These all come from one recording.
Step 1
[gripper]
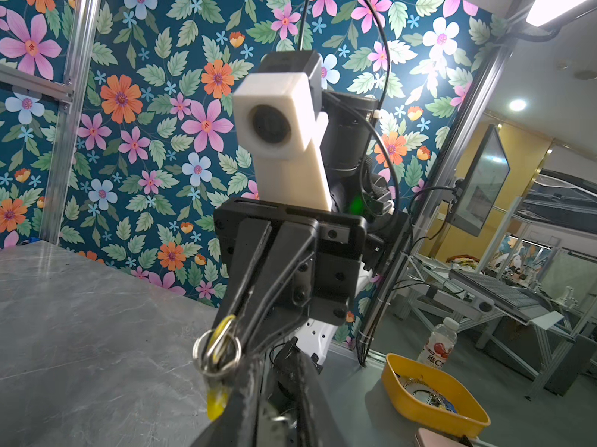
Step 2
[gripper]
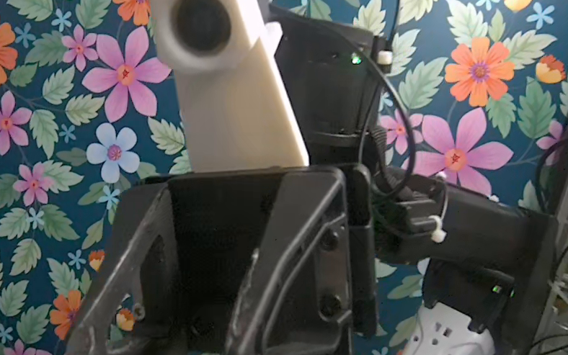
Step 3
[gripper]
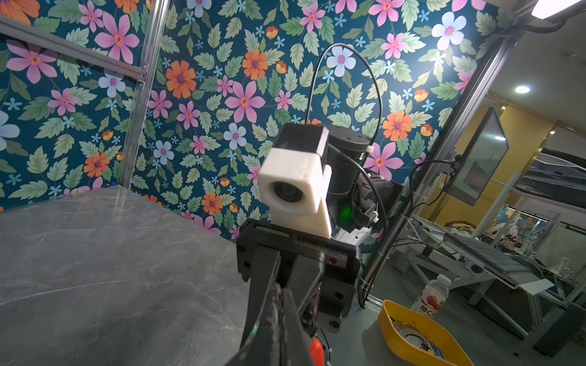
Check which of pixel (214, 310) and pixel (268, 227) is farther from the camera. Between pixel (214, 310) and pixel (268, 227), the greater distance from the camera belongs to pixel (214, 310).
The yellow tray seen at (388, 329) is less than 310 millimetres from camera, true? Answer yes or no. no
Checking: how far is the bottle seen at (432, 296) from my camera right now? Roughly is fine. The depth of the bottle seen at (432, 296) is 730 millimetres.
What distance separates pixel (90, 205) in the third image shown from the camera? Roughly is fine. The distance between the lens and pixel (90, 205) in the third image shown is 630 millimetres.
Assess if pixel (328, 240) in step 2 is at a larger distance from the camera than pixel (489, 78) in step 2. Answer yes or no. no
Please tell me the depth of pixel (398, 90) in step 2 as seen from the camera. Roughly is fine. From the look of it, pixel (398, 90) in step 2 is 715 millimetres from the camera.
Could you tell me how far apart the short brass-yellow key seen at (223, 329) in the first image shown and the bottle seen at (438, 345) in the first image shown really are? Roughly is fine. Measured point to point, the short brass-yellow key seen at (223, 329) in the first image shown and the bottle seen at (438, 345) in the first image shown are 896 millimetres apart.
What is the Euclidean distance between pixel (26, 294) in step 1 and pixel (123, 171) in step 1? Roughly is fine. From pixel (26, 294) in step 1 to pixel (123, 171) in step 1 it is 356 millimetres.
